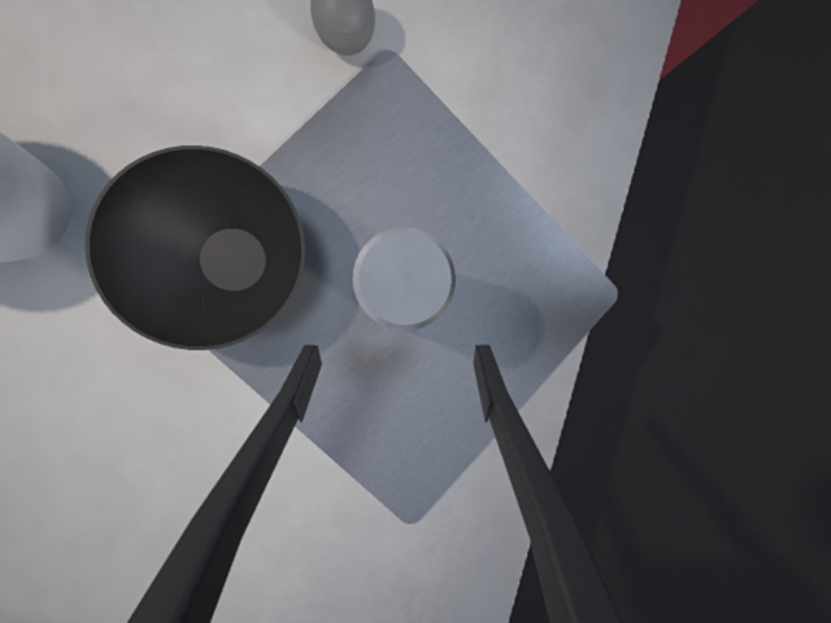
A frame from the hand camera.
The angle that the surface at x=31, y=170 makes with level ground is 78 deg.
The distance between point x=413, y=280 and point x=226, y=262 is 0.203 meters.
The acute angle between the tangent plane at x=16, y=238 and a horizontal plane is 79 deg.
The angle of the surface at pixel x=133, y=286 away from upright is 34 deg.
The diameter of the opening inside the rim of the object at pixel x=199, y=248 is 0.149 meters.
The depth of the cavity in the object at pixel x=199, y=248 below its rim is 0.059 meters.
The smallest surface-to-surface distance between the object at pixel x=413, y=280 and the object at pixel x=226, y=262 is 0.043 meters.
